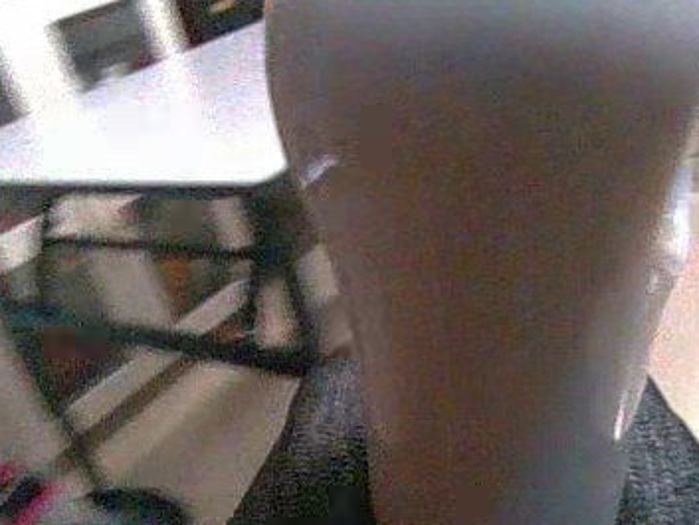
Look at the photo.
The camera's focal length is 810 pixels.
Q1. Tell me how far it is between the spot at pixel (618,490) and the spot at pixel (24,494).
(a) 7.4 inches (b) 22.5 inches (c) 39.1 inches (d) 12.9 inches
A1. (c)

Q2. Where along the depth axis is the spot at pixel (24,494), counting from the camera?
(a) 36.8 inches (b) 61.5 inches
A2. (a)

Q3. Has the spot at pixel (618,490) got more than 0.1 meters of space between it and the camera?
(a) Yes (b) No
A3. (b)

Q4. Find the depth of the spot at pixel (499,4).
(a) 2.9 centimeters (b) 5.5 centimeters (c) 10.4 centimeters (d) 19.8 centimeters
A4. (b)

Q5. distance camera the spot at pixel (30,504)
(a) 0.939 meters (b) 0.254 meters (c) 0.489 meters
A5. (a)

